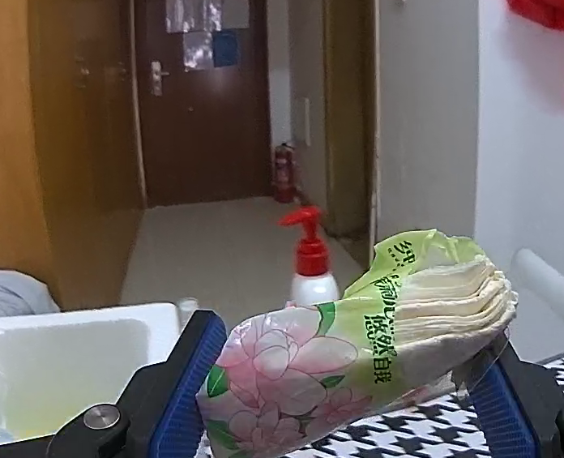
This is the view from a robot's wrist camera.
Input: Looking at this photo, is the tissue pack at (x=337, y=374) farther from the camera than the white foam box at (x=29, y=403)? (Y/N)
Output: N.
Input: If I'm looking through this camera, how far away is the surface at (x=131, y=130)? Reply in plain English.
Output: The surface at (x=131, y=130) appears at a camera distance of 3.42 m.
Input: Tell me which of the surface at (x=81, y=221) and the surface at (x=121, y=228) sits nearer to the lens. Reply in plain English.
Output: Measured from the camera, the closer of the surface at (x=81, y=221) and the surface at (x=121, y=228) is the surface at (x=81, y=221).
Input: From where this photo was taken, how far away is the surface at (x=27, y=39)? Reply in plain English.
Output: The distance from the camera to the surface at (x=27, y=39) is 1.15 m.
